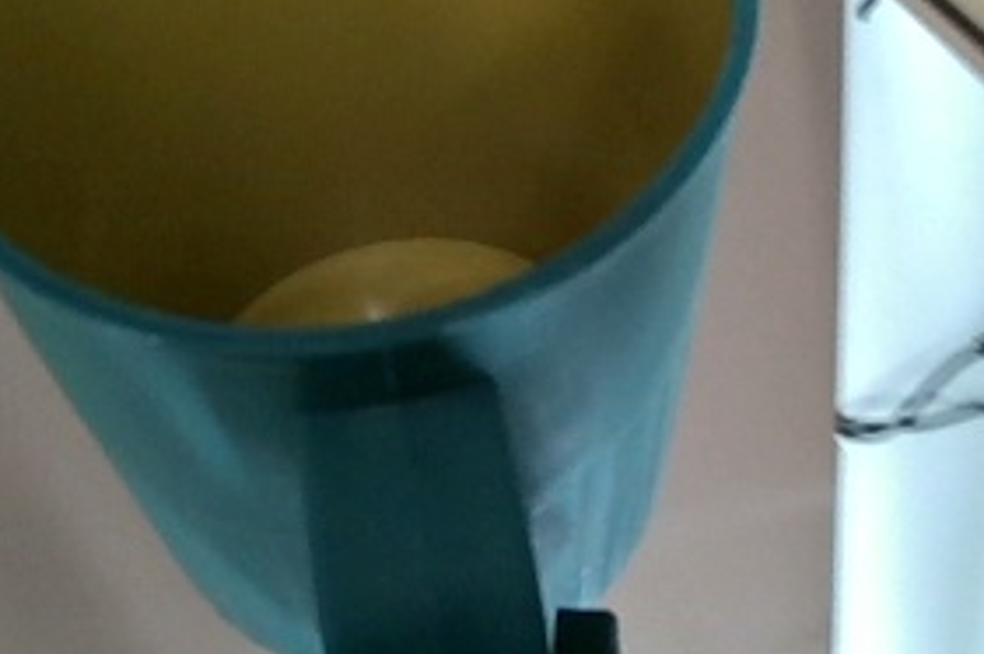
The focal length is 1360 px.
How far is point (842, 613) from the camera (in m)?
1.05
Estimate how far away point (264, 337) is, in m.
0.11
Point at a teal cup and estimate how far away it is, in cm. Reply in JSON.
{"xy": [320, 57], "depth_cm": 18.3}
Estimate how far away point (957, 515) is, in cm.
102.6
